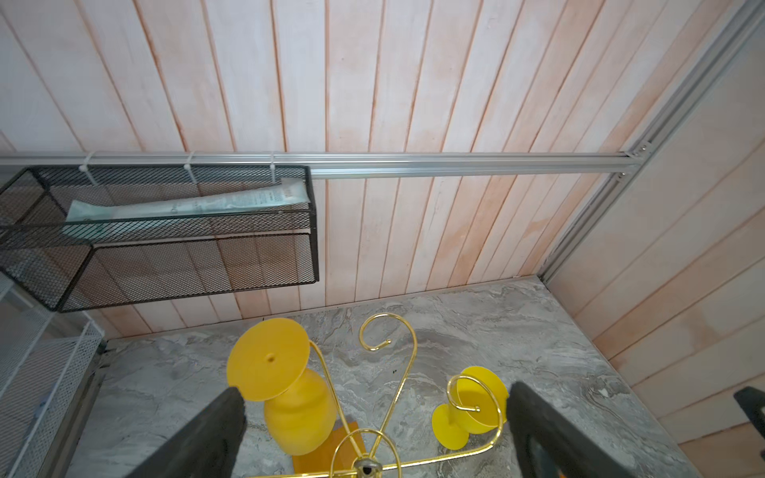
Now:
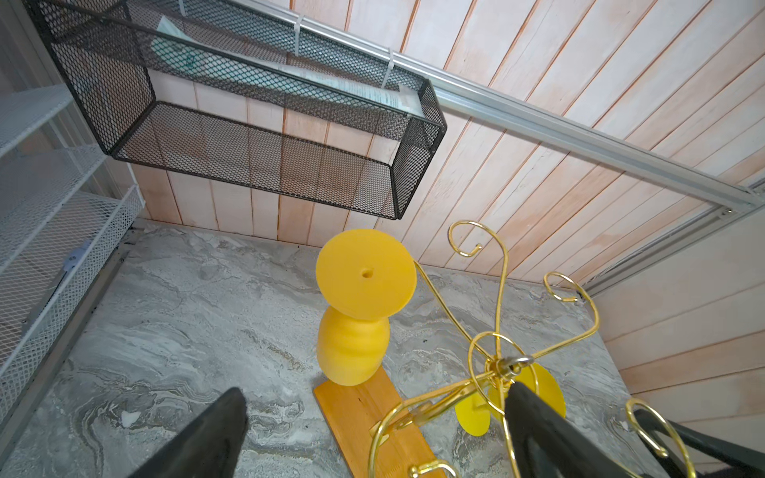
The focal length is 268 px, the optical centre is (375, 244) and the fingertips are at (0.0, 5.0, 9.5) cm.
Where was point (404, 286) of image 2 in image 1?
[299, 362]
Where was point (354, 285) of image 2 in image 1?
[262, 371]
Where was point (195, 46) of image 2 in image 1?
[98, 221]
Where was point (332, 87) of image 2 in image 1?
[214, 212]
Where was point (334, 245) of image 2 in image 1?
[243, 340]
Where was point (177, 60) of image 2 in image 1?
[86, 233]
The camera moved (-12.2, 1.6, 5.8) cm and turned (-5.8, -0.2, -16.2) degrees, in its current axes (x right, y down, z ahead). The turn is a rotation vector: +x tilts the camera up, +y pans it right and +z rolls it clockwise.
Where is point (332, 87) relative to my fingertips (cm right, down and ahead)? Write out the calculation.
In image 1: (214, 212)
Lens distortion: small
With the camera's turn undone = (214, 212) rotated by (5.8, 0.2, 16.2) degrees = (231, 140)
Shift in x = 231 - 332 = -101 px
Pixels from centre = 231 - 375 = -144 px
Depth = (focal length * move right - pixels from centre * move ahead) / shift = (268 * (-12.2) - (-144) * 5.8) / (-101) = (-3269.6 - (-835.2)) / (-101) = -2434.4 / (-101) = 24.1 cm
Right of the camera ≈ -3.9 cm
Down from the camera ≈ -13.2 cm
Offset = (right, down, depth) - fingertips = (-3.9, -13.2, 24.1) - (0.0, 5.0, 9.5) = (-3.9, -18.2, 14.6) cm
Between the fingers? no
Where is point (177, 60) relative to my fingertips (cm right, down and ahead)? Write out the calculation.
In image 1: (86, 233)
Lens distortion: small
With the camera's turn undone = (86, 233) rotated by (5.8, 0.2, 16.2) degrees = (100, 124)
Shift in x = 100 - 177 = -77 px
Pixels from centre = 100 - 375 = -275 px
Depth = (focal length * move right - pixels from centre * move ahead) / shift = (268 * (-12.2) - (-275) * 5.8) / (-77) = (-3269.6 - (-1595)) / (-77) = -1674.6 / (-77) = 21.7 cm
Right of the camera ≈ -16.0 cm
Down from the camera ≈ -14.0 cm
Offset = (right, down, depth) - fingertips = (-16.0, -14.0, 21.7) - (0.0, 5.0, 9.5) = (-16.0, -19.0, 12.2) cm
Between the fingers? no
